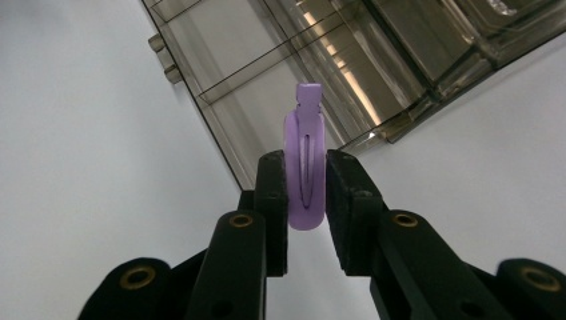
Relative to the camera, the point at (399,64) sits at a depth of 18.0 cm.
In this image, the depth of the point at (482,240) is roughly 16.4 cm.
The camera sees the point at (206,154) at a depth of 18.9 cm.
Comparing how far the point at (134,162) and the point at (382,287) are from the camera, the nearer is the point at (382,287).
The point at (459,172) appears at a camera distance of 17.0 cm.
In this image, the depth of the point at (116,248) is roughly 18.7 cm.
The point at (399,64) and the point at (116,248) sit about 21.6 cm from each other.
